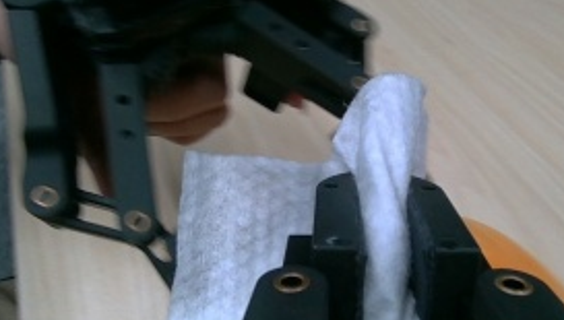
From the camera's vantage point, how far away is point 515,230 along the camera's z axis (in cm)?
24.7

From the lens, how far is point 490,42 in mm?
382

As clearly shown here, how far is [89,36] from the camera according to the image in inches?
5.26

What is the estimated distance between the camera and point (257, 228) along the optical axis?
0.347ft

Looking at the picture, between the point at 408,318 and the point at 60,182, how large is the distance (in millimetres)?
94

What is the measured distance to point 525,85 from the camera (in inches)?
13.34

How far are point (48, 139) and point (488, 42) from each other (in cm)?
36.7

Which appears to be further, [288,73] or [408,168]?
[288,73]

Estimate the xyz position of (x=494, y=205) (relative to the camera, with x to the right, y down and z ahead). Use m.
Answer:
(0.130, 0.028, 0.260)

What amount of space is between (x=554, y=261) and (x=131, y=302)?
0.738 feet

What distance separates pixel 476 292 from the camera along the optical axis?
6.5 cm

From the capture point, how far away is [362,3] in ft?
1.406

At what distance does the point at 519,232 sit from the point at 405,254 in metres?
0.199

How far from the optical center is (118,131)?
0.129 m

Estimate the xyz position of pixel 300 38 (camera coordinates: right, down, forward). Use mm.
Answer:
(7, -40, 149)

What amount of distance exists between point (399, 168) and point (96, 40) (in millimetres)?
93

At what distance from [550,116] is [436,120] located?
0.088 meters

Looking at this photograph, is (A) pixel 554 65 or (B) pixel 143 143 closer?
(B) pixel 143 143

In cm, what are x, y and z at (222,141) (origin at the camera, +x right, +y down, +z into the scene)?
(-3.8, -1.2, 30.3)

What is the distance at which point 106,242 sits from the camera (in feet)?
0.828

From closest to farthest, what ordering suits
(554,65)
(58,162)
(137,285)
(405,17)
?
(58,162), (137,285), (554,65), (405,17)

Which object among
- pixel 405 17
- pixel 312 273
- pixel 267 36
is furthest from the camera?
pixel 405 17

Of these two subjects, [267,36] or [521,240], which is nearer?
[267,36]
